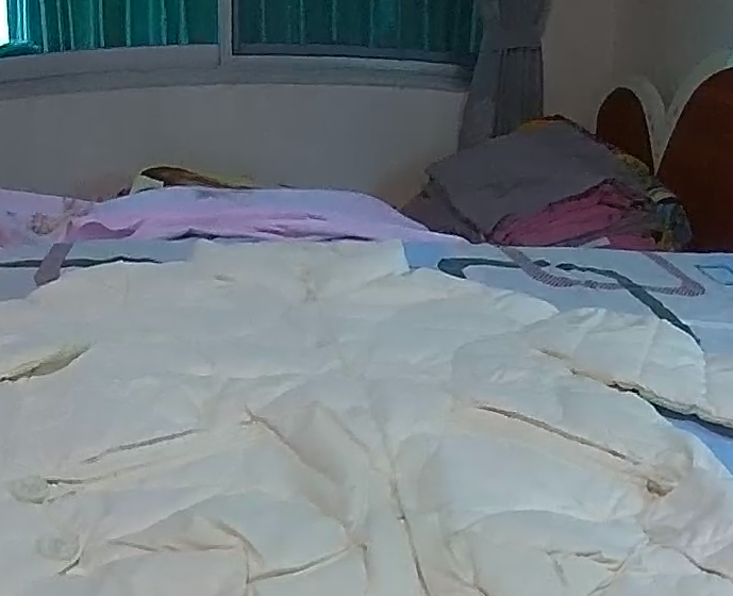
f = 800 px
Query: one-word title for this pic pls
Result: Bedroom
Query: How much farther than the cream quilted jacket at x=305, y=495 is point x=723, y=319 from the camera? Answer in a sentence.
Result: My estimate is 46.1 cm.
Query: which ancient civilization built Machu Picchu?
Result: Machu Picchu was built by the Inca.
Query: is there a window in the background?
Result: Yes, there is.
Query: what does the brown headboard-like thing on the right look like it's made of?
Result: It looks like it's made of wood.
